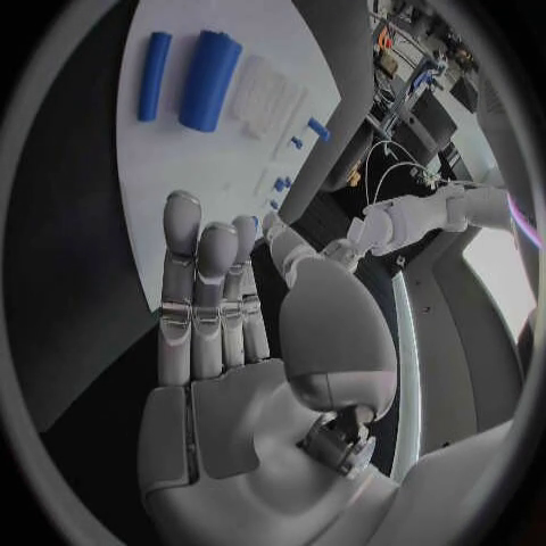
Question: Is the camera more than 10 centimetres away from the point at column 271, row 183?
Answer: yes

